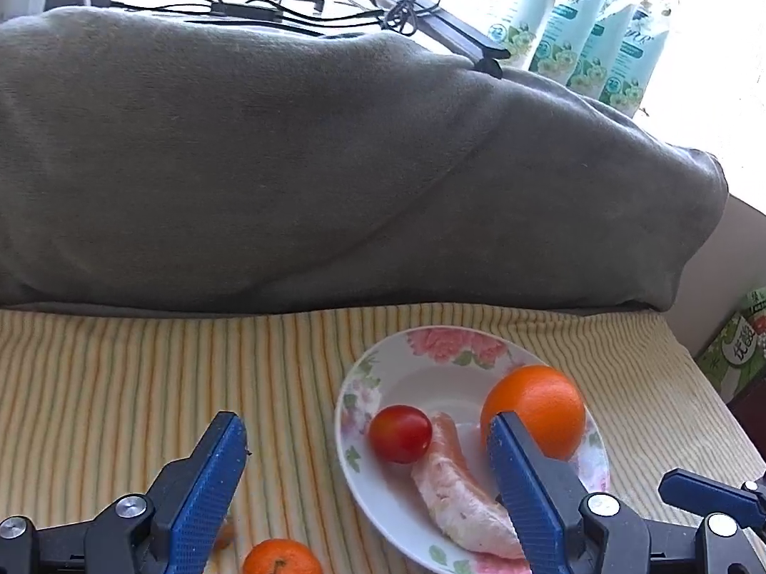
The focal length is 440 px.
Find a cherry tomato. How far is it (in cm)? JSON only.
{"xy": [397, 433], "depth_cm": 22.0}
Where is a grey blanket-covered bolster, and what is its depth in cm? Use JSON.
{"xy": [83, 156], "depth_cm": 18.8}
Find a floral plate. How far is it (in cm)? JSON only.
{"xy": [437, 369], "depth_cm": 29.0}
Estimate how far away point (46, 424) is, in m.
0.197
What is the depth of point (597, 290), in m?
0.394
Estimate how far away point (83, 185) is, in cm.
19.9
